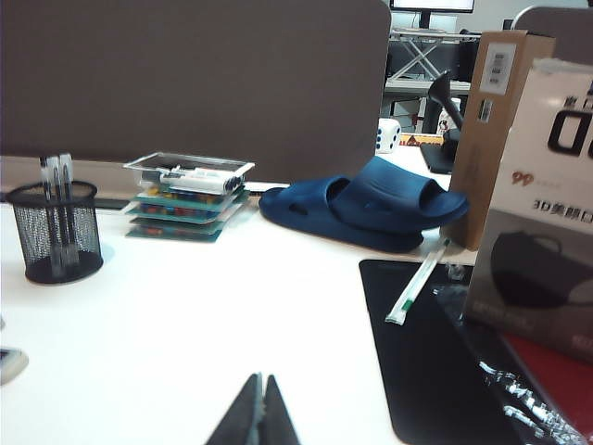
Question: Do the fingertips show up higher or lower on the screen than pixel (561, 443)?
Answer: Higher.

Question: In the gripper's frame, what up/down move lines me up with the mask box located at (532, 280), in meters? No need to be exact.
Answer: 0.17 m down.

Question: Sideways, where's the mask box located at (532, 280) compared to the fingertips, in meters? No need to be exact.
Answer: 0.21 m right.

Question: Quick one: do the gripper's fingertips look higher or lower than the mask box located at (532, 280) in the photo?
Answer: Lower.

